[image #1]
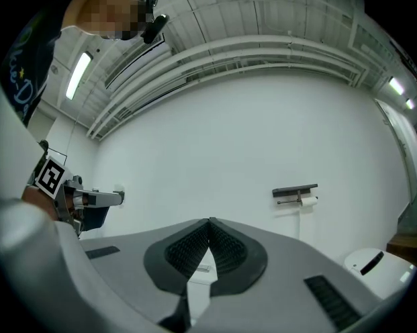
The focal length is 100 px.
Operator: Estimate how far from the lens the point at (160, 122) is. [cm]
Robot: roughly 124.1 centimeters
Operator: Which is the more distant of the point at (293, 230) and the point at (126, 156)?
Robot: the point at (126, 156)
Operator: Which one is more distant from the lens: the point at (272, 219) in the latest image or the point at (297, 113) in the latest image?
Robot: the point at (297, 113) in the latest image
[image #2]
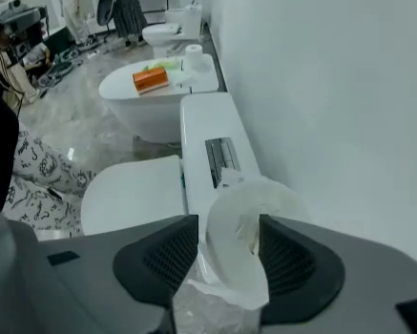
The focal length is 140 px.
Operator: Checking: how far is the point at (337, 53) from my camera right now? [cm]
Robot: roughly 18.6 centimeters
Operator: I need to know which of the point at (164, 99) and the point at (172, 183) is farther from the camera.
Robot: the point at (164, 99)
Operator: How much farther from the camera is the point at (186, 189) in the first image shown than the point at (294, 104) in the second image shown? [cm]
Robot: 40.7 centimeters
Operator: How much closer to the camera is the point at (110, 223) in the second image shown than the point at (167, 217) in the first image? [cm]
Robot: 31.2 centimeters
